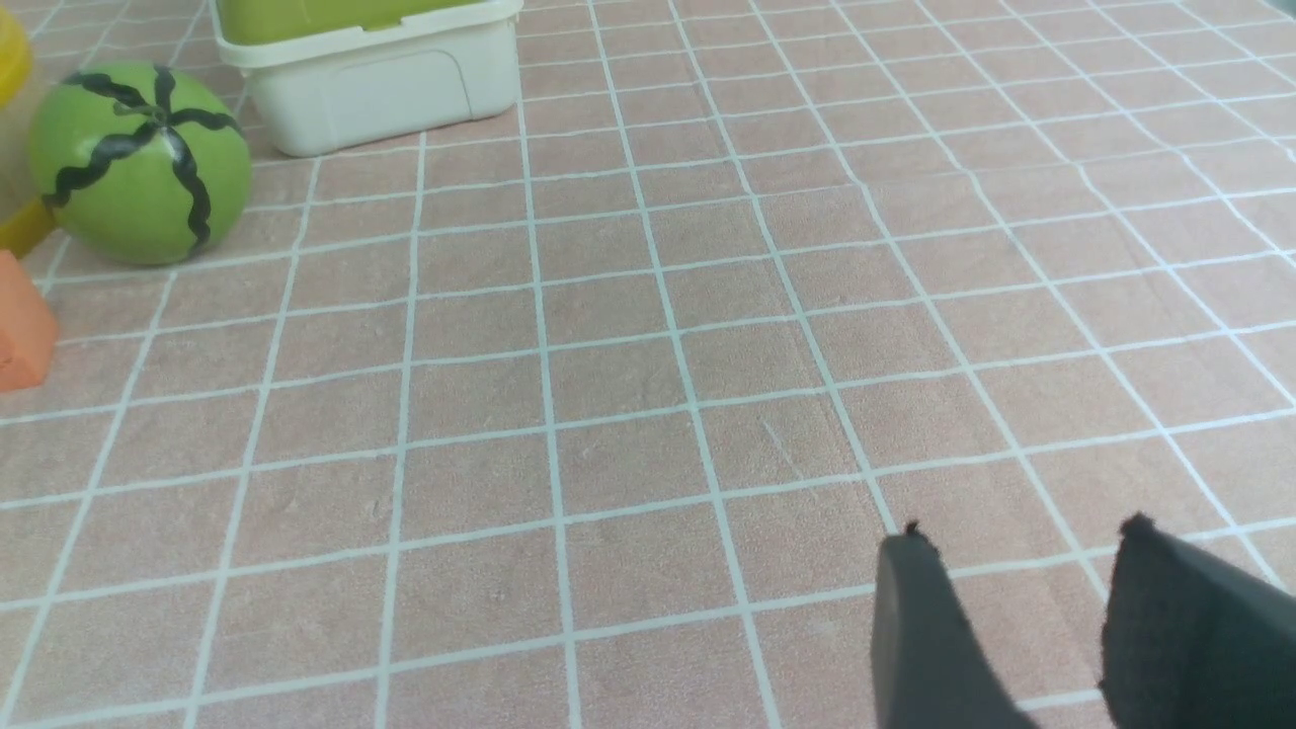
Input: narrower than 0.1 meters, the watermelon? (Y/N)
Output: Y
